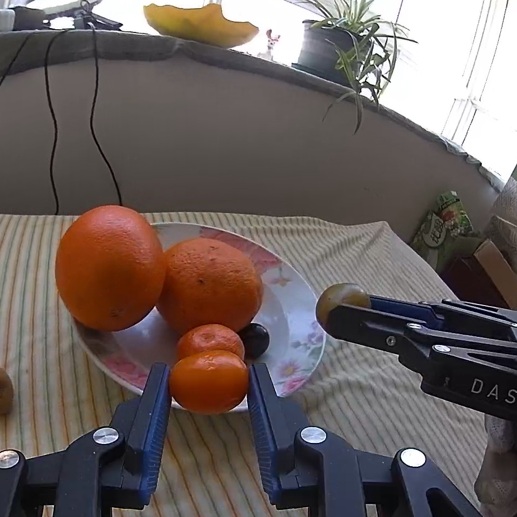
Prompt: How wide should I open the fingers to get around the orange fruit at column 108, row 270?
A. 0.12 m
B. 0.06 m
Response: B.

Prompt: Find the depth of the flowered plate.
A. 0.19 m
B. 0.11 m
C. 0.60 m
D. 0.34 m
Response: A.

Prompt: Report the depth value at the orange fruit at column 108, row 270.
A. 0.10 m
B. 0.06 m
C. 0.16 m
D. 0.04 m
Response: C.

